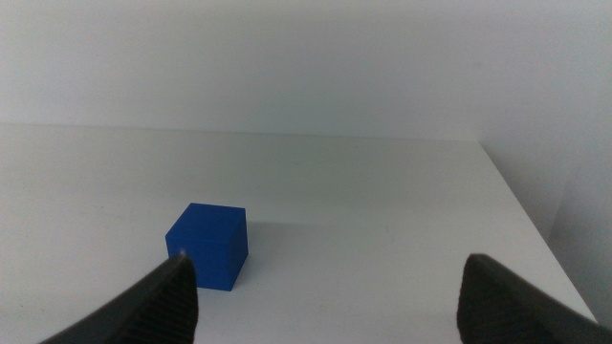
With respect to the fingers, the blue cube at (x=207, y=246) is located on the left.
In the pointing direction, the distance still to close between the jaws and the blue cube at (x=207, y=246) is 20 cm.
